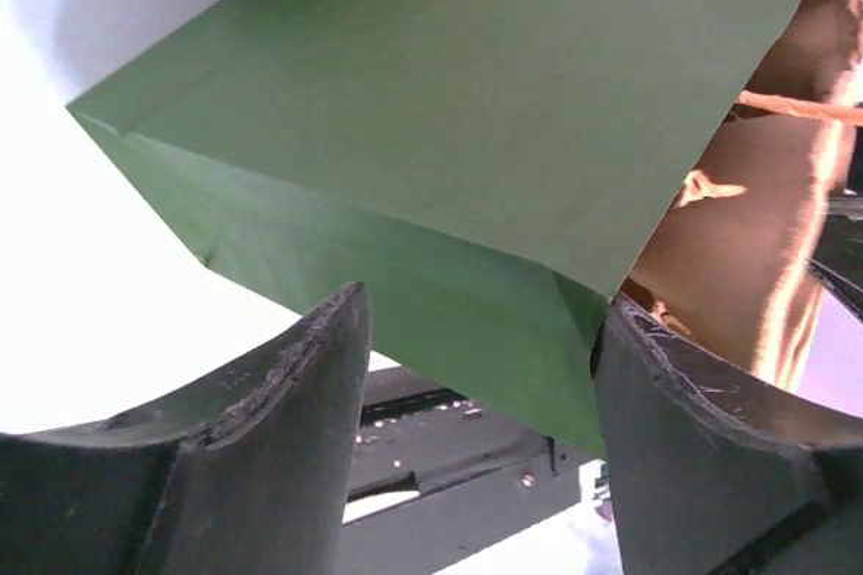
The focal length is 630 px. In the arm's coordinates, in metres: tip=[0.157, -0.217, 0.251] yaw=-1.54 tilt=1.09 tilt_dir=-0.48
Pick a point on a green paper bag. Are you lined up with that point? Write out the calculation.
Green paper bag: pixel (419, 126)
Spot straight below the gripper: (159, 262)
Error right in the picture ≈ 0.011 m
Error up in the picture ≈ 0.048 m
Picture right, in the arm's axes = (cos(yaw), sin(yaw)) = (cos(-1.54), sin(-1.54)) = (0.031, -1.000)
Picture up, in the arm's axes = (-sin(yaw), cos(yaw)) = (1.000, 0.031)
Move = error right × picture right + error up × picture up = 0.011 × (0.031, -1.000) + 0.048 × (1.000, 0.031) = (0.048, -0.010) m
Goal = tip + move = (0.157, -0.217) + (0.048, -0.010) = (0.205, -0.227) m
Distance to move = √(0.048² + (-0.010)²) = 0.049 m
Lined up (within 0.02 m)? 0.049 ≥ 0.02, so no
